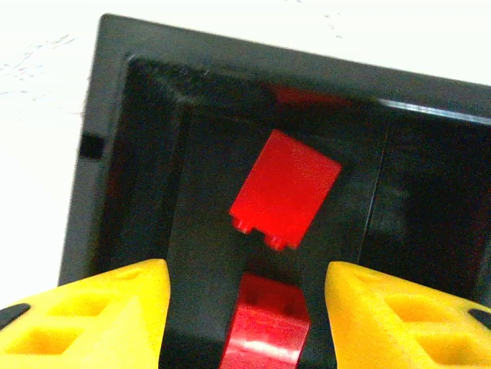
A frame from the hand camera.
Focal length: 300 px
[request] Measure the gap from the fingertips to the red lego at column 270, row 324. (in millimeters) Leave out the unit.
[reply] 40
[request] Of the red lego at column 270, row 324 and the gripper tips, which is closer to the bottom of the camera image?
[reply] the red lego at column 270, row 324
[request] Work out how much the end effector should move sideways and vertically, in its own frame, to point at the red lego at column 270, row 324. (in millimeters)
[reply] 9 to the right / 38 down
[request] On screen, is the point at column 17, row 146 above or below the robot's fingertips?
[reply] above
